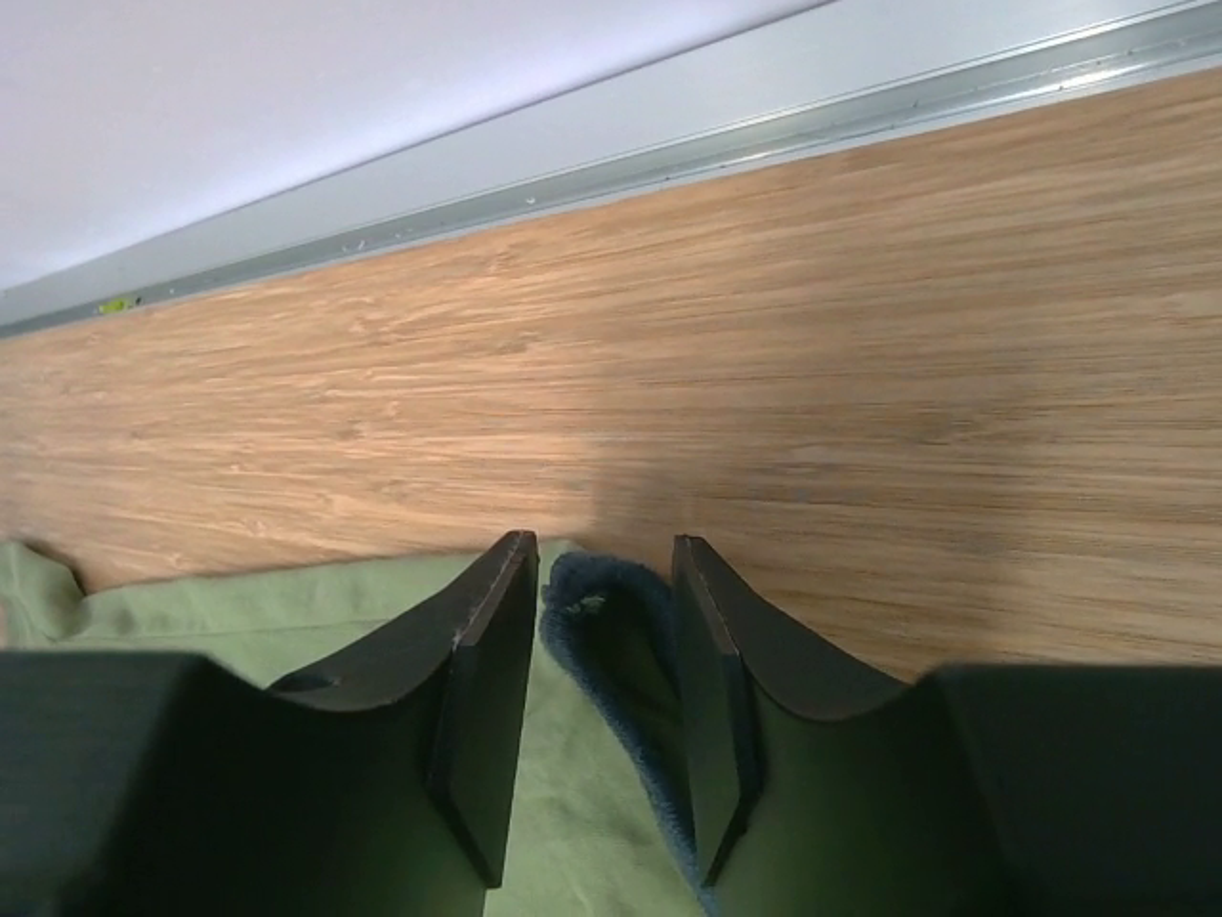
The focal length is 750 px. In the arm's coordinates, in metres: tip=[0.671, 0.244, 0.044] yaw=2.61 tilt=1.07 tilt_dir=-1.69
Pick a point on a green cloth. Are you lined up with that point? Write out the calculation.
Green cloth: pixel (587, 851)
Spot straight below the gripper: (637, 545)
Error right in the image ≈ -0.018 m
Error up in the image ≈ -0.071 m
Image right, in the arm's axes = (cos(yaw), sin(yaw)) = (cos(2.61), sin(2.61)) = (-0.862, 0.507)
Image up, in the arm's axes = (-sin(yaw), cos(yaw)) = (-0.507, -0.862)
Move = error right · image right + error up · image up = -0.018 · (-0.862, 0.507) + (-0.071) · (-0.507, -0.862) = (0.052, 0.052) m
Target = tip + move = (0.671, 0.244) + (0.052, 0.052) = (0.723, 0.296) m
Length of the move = √(0.052² + 0.052²) = 0.074 m
Lined up (within 0.02 m)? 0.074 ≥ 0.02, so no
